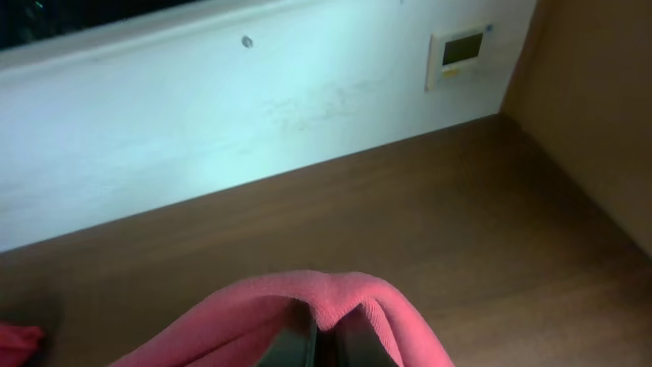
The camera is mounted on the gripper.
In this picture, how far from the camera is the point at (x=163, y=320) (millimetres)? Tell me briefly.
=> The point at (x=163, y=320) lies at roughly 612 mm from the camera.
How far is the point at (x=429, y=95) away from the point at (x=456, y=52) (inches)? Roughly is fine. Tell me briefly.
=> The point at (x=429, y=95) and the point at (x=456, y=52) sit about 4 in from each other.
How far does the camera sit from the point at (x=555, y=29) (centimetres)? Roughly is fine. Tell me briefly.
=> The estimated depth of the point at (x=555, y=29) from the camera is 64 cm.
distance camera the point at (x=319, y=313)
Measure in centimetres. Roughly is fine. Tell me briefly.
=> From the viewpoint of this photo, the point at (x=319, y=313) is 7 cm away.
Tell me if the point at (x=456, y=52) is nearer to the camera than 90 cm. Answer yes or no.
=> Yes.
